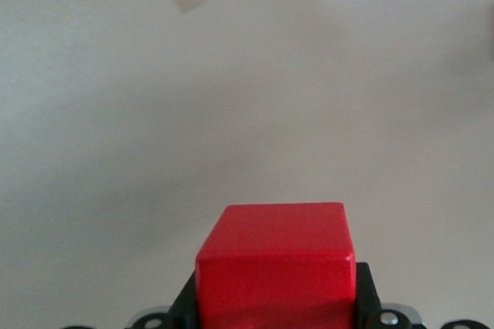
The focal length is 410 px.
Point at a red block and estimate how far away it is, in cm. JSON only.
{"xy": [276, 263], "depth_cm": 12.6}
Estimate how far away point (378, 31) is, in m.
0.356
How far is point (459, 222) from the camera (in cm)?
42.1
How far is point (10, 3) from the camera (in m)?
0.318
